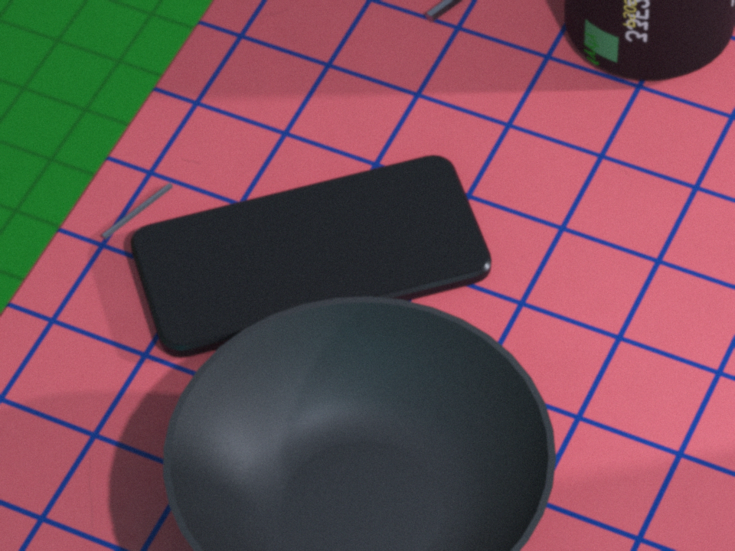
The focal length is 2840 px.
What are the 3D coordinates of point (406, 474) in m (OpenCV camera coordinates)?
(0.016, 0.083, 1.173)

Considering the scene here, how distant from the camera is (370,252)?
1.24 metres

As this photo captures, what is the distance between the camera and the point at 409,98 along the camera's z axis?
1.30 metres

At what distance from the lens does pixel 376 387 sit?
118.9 cm

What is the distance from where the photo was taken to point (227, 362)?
3.827 feet

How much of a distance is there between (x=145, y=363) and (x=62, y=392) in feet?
0.12

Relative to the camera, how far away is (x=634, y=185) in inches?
49.97

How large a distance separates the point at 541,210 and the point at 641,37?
3.64 inches

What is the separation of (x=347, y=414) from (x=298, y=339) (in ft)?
0.13

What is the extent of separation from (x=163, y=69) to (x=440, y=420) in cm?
127.9

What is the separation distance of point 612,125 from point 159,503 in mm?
282

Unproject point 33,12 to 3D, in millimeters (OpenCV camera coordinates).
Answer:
(-291, -229, 2466)

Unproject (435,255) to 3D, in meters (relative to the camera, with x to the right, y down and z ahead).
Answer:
(0.030, -0.009, 1.238)

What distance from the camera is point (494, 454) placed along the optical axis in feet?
3.81

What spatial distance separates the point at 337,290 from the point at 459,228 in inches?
2.48

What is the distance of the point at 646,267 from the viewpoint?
4.071 feet

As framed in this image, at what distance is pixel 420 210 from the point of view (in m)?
1.25

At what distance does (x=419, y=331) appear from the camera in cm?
117.9

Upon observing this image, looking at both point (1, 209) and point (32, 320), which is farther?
point (1, 209)
